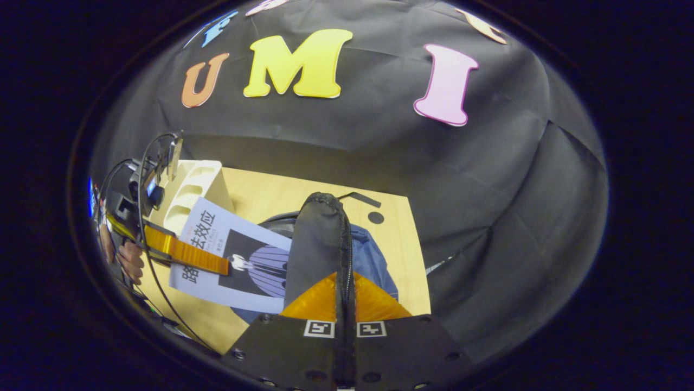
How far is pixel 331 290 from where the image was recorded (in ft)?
0.367

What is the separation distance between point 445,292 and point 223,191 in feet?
3.595

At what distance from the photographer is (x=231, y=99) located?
0.446 m

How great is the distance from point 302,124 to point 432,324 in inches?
24.12

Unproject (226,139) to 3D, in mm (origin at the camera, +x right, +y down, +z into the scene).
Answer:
(-490, -345, 570)

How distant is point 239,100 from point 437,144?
0.717 meters

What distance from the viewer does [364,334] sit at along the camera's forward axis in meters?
0.062

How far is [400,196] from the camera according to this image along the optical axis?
68.6 centimetres

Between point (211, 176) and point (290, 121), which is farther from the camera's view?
point (290, 121)

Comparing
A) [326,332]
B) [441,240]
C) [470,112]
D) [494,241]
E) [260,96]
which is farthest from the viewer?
[441,240]

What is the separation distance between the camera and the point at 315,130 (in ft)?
1.687

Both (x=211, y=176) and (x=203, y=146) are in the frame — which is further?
(x=203, y=146)

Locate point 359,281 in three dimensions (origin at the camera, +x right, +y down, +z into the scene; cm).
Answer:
(1.1, 5.9, 12.6)

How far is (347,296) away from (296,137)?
1.907 ft

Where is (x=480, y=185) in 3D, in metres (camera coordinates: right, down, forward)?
(0.485, -0.109, 0.498)

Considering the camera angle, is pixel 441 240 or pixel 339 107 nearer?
pixel 339 107

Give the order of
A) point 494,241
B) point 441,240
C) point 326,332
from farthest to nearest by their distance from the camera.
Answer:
point 441,240, point 494,241, point 326,332

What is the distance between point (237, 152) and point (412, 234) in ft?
2.540

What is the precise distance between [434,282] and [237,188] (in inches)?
44.58

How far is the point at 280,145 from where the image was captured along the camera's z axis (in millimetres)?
573

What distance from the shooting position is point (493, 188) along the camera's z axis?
1.583 feet

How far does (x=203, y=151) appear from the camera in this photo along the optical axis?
59.3 cm

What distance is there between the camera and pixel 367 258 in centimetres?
40.2
